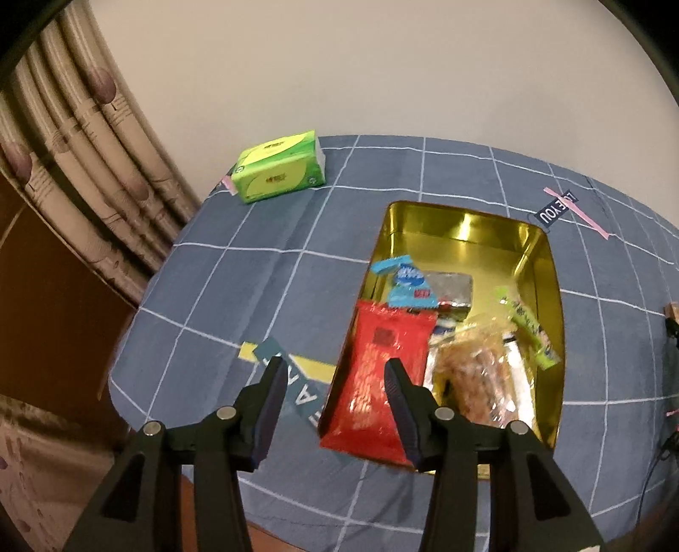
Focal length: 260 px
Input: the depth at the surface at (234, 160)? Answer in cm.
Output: 58.5 centimetres
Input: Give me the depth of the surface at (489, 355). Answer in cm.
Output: 14.8 centimetres
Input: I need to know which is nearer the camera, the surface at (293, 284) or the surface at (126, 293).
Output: the surface at (293, 284)
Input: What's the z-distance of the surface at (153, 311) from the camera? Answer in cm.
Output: 31.0 centimetres
